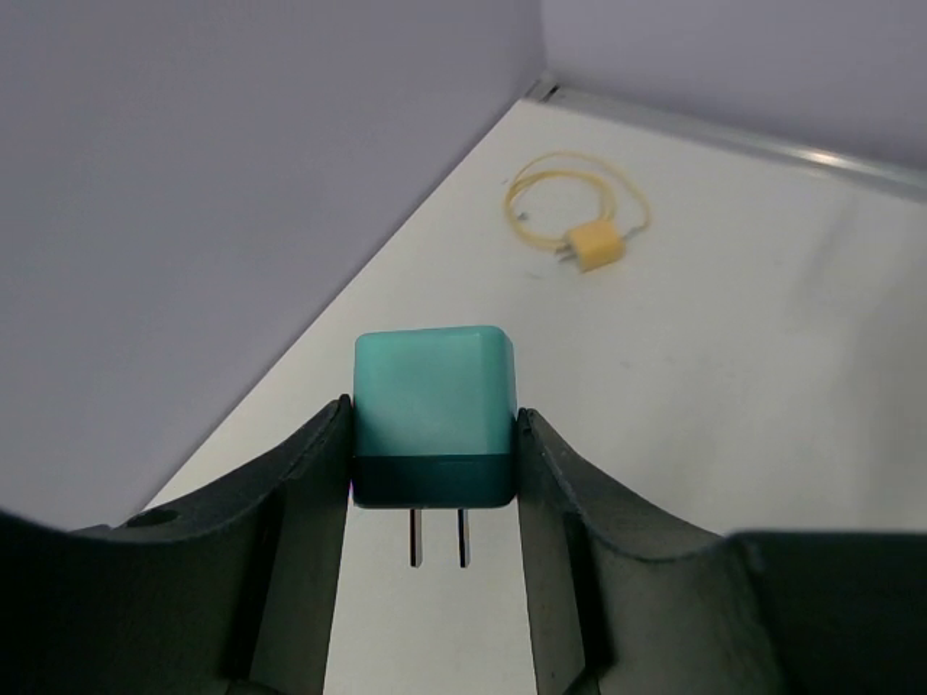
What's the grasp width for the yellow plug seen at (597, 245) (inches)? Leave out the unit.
2.0

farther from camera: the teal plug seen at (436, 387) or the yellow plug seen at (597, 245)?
yellow plug

